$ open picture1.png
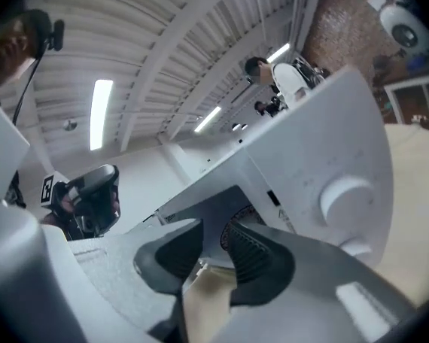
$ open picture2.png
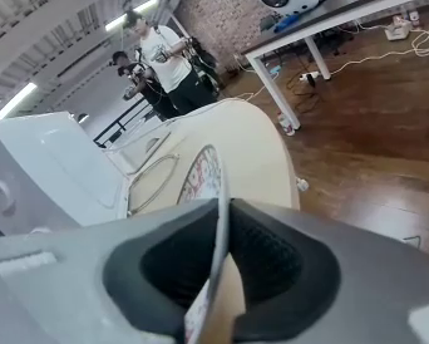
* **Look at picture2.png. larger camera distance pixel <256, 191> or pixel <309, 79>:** pixel <309, 79>
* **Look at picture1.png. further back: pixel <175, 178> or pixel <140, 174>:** pixel <175, 178>
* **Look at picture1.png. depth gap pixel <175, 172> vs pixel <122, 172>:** 1.1 m
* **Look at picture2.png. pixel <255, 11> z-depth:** 2.2 m
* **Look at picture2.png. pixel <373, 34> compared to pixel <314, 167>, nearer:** pixel <314, 167>
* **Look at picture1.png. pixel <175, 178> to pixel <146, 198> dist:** 1.0 m
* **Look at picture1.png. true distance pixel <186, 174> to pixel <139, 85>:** 2.4 m
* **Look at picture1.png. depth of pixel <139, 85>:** 1.3 m
